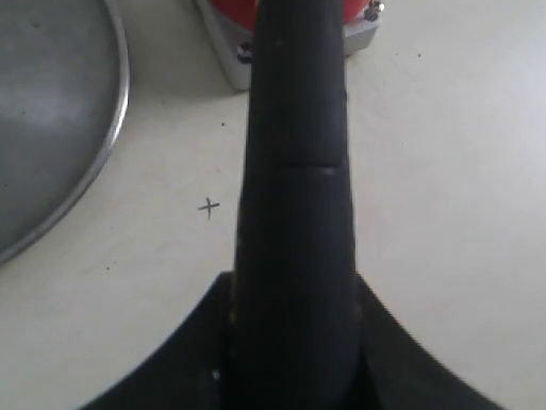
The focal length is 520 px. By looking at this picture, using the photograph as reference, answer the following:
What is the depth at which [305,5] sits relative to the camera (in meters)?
0.093

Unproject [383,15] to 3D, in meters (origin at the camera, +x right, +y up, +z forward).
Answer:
(0.065, 0.110, 0.298)

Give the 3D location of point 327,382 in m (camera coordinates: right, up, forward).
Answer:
(0.007, -0.024, 0.074)

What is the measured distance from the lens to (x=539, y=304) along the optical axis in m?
0.263

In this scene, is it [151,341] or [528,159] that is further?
[528,159]

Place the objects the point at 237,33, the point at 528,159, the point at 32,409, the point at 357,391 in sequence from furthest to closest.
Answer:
the point at 528,159, the point at 237,33, the point at 32,409, the point at 357,391

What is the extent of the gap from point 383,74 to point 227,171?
0.106 metres

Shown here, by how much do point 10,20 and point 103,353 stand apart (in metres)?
0.165

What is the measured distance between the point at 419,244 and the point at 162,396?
21.1cm

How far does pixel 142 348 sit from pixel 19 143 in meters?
0.108

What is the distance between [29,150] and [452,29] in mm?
239

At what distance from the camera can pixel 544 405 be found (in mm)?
250

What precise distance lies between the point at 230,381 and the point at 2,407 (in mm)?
182

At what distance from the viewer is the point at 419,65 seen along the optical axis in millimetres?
292

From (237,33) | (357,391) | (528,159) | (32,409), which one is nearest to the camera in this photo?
(357,391)

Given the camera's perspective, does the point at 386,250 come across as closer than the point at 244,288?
No

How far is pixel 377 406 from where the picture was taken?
0.068 meters

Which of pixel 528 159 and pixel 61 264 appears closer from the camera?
pixel 61 264

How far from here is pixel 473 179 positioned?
277mm

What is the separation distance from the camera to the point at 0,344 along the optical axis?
0.735 ft

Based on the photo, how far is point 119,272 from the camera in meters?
0.238

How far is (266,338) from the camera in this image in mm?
77

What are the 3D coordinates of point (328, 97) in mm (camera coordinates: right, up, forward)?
(9, 18, 88)
